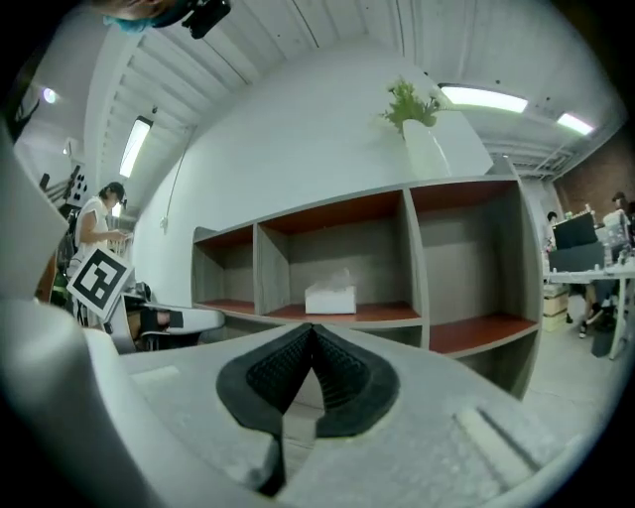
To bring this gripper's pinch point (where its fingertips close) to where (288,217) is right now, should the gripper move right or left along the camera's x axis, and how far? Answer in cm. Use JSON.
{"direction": "left", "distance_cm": 5.2}

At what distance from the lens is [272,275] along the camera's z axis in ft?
1.16

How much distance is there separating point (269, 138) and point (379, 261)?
66.4 cm

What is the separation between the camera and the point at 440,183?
190 mm

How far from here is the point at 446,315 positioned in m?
0.26

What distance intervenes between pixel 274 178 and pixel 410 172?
0.44 metres

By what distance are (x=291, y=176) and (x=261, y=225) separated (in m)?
0.24

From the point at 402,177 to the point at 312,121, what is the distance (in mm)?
417

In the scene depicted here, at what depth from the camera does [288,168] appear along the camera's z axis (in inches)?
18.85

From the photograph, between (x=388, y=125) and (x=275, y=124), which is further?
(x=275, y=124)

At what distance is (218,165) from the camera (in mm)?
688

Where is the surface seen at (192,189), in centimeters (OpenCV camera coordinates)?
(-82.2, -42.6, 79.1)

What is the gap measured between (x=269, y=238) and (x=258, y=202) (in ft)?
0.76

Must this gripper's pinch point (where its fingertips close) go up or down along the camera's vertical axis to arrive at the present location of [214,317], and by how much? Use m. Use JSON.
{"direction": "down", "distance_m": 0.031}

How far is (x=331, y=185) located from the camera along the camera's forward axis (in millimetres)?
409

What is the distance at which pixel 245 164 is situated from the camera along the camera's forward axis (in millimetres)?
582

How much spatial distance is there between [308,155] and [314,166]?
0.195 ft

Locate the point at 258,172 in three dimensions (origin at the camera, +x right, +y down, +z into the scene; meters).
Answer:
(-0.231, -0.323, 0.537)

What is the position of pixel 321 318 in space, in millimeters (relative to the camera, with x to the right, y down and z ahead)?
(10, 117, 252)

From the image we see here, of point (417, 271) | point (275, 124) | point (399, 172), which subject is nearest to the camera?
point (417, 271)

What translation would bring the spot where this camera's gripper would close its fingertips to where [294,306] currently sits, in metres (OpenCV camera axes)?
(-0.052, 0.089, 0.278)

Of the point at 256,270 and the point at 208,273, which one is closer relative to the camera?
the point at 256,270

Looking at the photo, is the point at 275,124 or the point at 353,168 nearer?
the point at 353,168

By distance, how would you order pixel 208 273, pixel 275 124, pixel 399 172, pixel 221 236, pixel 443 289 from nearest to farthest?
pixel 443 289 < pixel 399 172 < pixel 221 236 < pixel 208 273 < pixel 275 124

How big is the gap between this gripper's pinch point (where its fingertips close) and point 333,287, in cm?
19.0

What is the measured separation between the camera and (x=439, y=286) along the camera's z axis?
279 mm

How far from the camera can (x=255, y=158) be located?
1.836 feet
